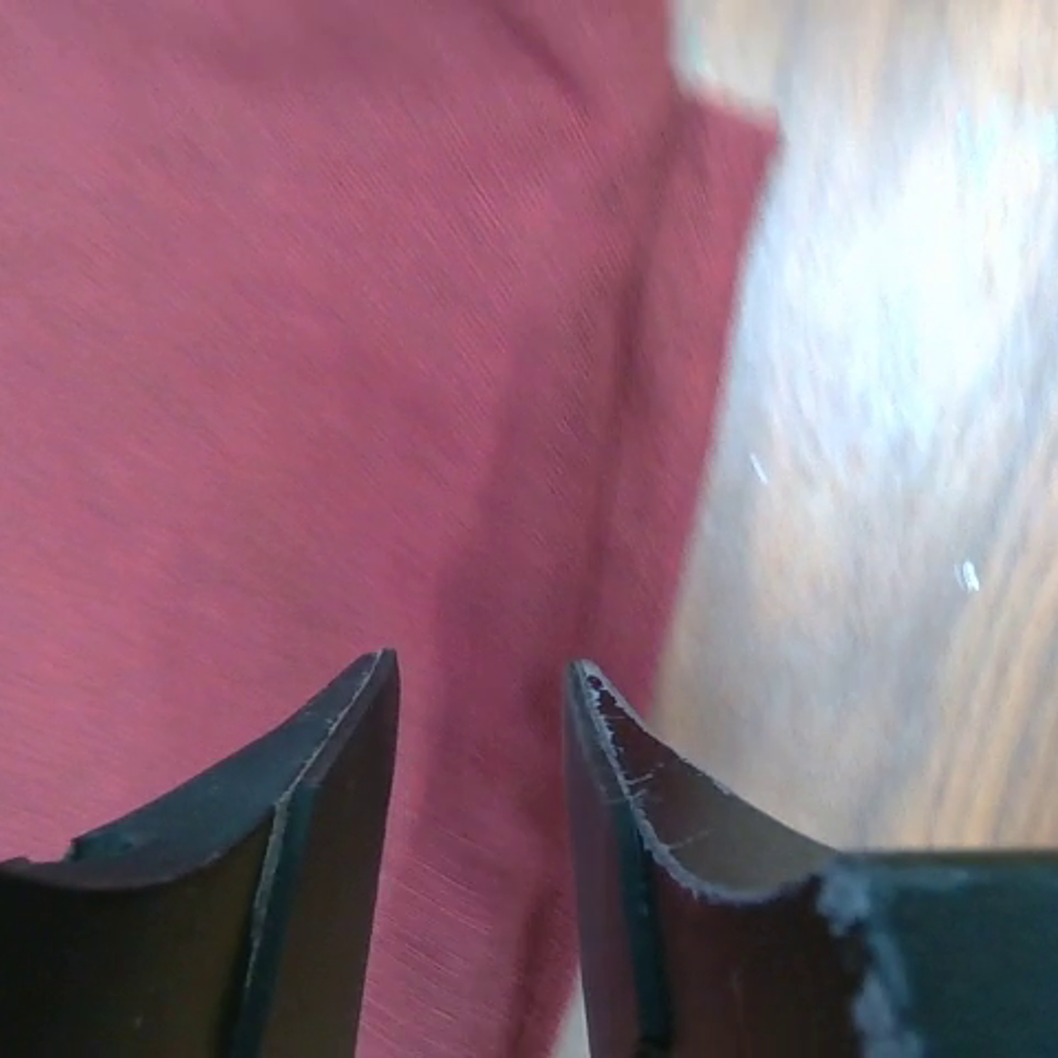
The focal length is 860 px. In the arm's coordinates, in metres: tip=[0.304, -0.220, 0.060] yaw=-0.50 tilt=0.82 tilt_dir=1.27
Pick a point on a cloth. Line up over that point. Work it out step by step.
Cloth: pixel (263, 340)
Spot straight below the gripper: (519, 643)
Gap right in the picture ≈ -0.056 m
Gap up in the picture ≈ 0.064 m
Picture right, in the arm's axes = (cos(yaw), sin(yaw)) = (cos(-0.50), sin(-0.50)) = (0.878, -0.479)
Picture up, in the arm's axes = (-sin(yaw), cos(yaw)) = (0.479, 0.878)
Move = gap right × picture right + gap up × picture up = -0.056 × (0.878, -0.479) + 0.064 × (0.479, 0.878) = (-0.019, 0.083) m
New position = tip + move = (0.304, -0.220) + (-0.019, 0.083) = (0.285, -0.137) m
Length of the move = √((-0.019)² + 0.083²) = 0.085 m
Already lined up (within 0.02 m)? 0.085 ≥ 0.02, so no
